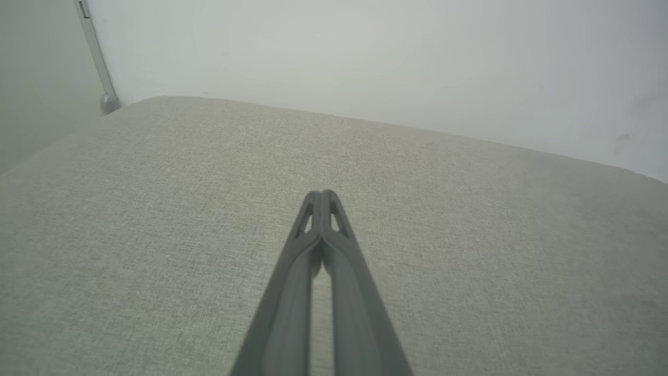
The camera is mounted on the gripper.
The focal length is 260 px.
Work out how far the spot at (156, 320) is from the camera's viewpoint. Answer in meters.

About 0.166 m.

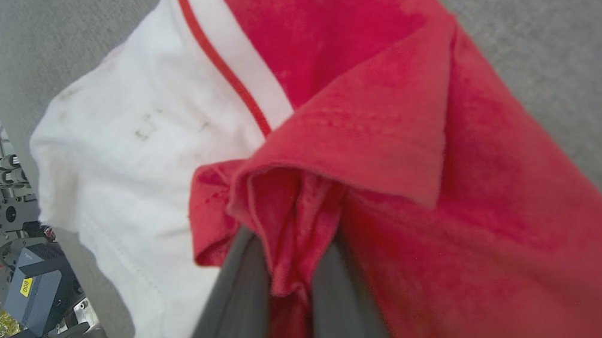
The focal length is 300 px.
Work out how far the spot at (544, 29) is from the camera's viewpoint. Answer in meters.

About 0.086 m.

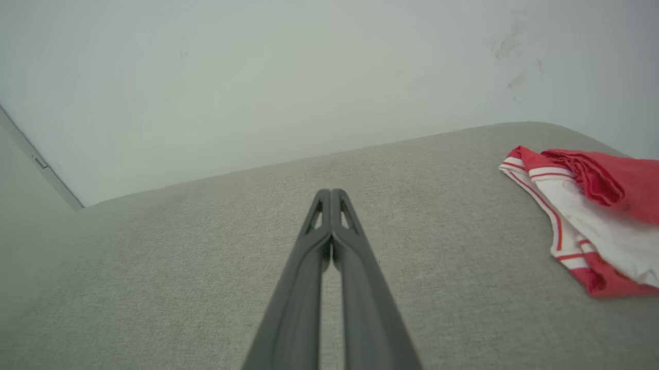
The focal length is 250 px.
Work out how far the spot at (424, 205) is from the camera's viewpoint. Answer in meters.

About 0.289 m.

